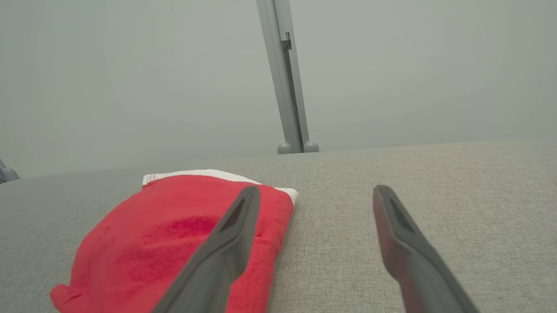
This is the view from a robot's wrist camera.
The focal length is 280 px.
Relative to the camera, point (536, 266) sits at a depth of 0.161 m.
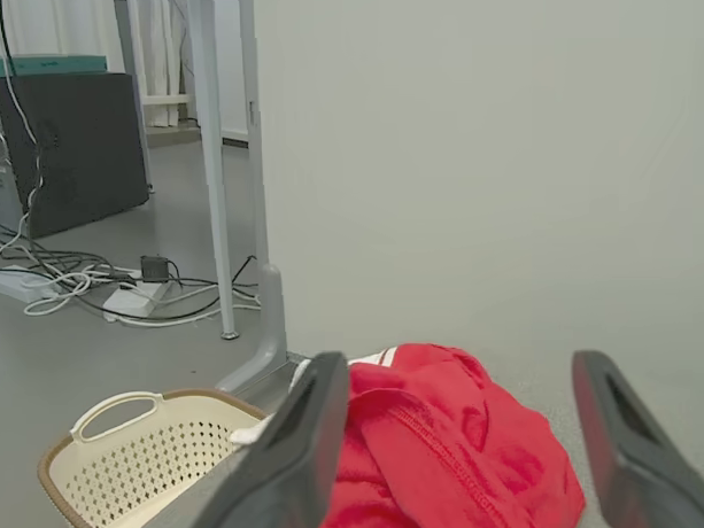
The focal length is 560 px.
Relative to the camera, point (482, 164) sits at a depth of 0.756 m.
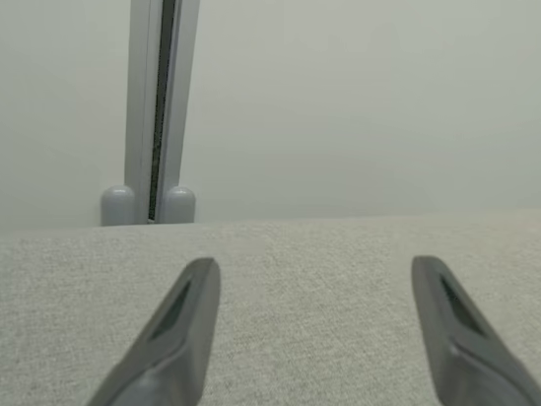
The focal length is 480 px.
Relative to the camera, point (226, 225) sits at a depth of 0.328 m.
